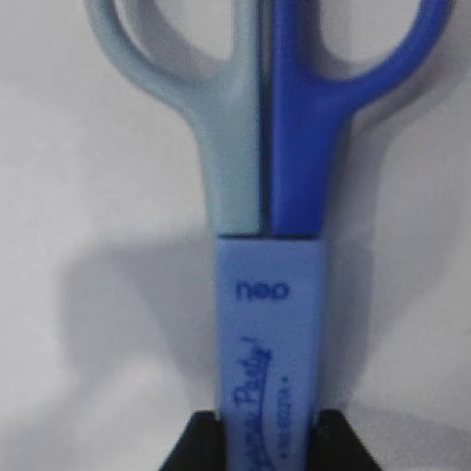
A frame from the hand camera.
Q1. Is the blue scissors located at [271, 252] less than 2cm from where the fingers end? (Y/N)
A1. N

